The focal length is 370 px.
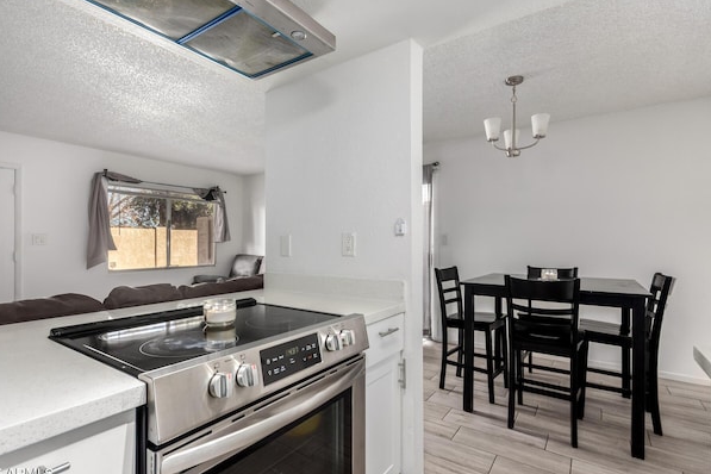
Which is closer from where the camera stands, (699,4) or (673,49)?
(699,4)

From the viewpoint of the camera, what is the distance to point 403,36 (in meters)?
1.74

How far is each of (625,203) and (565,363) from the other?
1508 millimetres

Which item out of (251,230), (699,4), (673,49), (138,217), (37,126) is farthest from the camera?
(251,230)

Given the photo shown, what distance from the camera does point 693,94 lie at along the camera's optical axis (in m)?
2.88

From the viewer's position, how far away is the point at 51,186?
420 centimetres

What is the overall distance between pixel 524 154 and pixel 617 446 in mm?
2575

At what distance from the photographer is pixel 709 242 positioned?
2.93m

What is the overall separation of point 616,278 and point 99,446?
3782 millimetres

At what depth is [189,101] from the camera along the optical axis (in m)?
2.92

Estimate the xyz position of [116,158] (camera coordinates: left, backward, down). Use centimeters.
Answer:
(313, -476, -102)

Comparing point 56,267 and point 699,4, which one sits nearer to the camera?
point 699,4

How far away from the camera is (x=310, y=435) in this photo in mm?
1135

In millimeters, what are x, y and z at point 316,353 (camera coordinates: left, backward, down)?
(123, -1139, 364)

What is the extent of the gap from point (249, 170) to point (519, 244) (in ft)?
13.8

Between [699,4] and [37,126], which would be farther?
[37,126]

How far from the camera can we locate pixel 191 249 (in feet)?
18.7

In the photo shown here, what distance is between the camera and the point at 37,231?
160 inches

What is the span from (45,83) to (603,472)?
4.14m

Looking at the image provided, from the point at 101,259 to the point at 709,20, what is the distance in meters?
5.72

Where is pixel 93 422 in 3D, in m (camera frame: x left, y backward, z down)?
(0.49, -0.68, 0.35)

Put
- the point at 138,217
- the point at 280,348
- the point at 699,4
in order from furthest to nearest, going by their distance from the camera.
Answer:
the point at 138,217
the point at 699,4
the point at 280,348

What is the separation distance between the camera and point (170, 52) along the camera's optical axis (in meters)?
2.16
